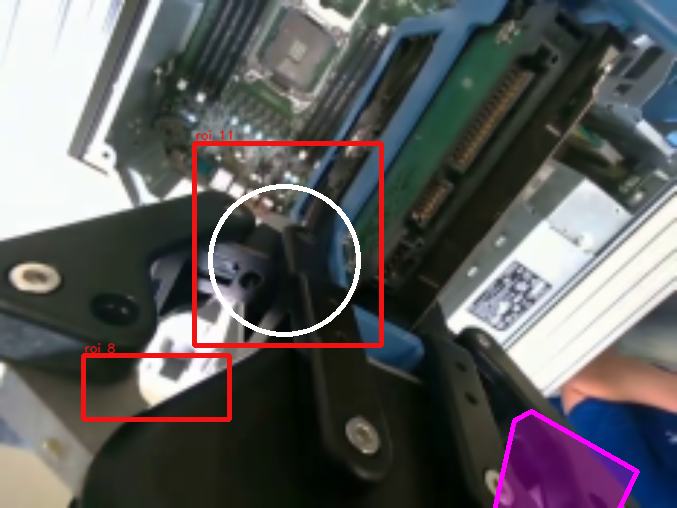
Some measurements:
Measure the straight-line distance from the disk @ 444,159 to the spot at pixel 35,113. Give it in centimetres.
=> 51.3 centimetres
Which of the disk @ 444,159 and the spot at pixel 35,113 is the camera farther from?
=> The spot at pixel 35,113 is deeper.
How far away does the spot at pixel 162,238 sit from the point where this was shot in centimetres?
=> 8.8 centimetres from the camera.
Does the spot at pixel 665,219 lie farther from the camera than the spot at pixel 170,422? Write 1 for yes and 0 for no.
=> 1
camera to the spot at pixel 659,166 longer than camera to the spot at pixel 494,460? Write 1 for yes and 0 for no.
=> 1
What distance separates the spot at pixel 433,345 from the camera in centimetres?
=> It's roughly 10.7 centimetres from the lens.
